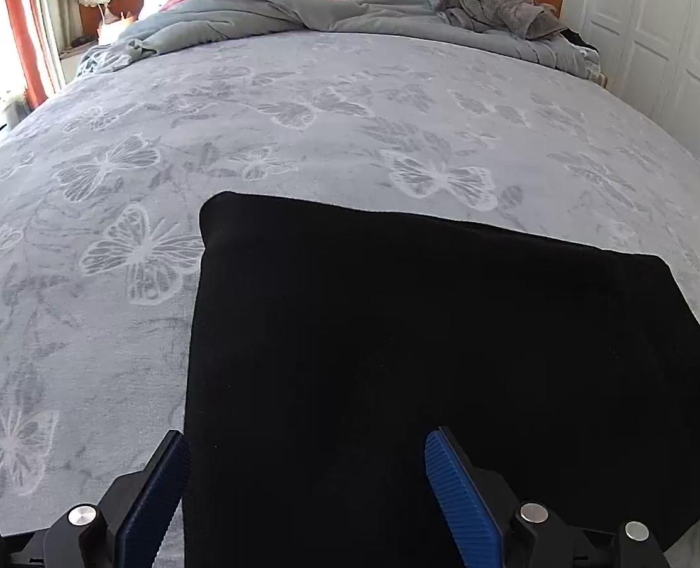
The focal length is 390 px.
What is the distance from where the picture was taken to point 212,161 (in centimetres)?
34.5

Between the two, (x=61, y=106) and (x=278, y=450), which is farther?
(x=61, y=106)

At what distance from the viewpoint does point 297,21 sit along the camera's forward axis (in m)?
0.928

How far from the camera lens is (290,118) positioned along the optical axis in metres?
0.432

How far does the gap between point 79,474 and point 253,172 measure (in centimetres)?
27.5

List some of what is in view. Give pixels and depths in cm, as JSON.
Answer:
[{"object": "black pants", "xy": [433, 386], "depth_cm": 16.1}, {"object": "bed", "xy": [55, 290], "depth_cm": 22.0}]

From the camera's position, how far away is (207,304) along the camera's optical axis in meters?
0.175

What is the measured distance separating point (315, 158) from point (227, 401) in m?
0.270

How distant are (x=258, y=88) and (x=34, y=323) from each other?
0.458 meters

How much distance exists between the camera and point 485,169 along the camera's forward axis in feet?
1.243

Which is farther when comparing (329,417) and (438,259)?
(438,259)

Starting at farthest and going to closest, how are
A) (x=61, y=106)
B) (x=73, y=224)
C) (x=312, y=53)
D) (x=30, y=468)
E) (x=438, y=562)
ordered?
(x=312, y=53) > (x=61, y=106) > (x=73, y=224) > (x=30, y=468) > (x=438, y=562)

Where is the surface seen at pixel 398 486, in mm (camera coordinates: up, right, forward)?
(-75, 20, 132)

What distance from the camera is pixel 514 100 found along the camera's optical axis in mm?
618

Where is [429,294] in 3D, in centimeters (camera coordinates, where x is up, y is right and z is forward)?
(-0.5, 3.9, 18.9)

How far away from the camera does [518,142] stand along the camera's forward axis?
0.455 metres

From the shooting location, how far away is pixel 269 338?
0.163 meters

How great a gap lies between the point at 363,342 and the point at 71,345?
0.578 ft
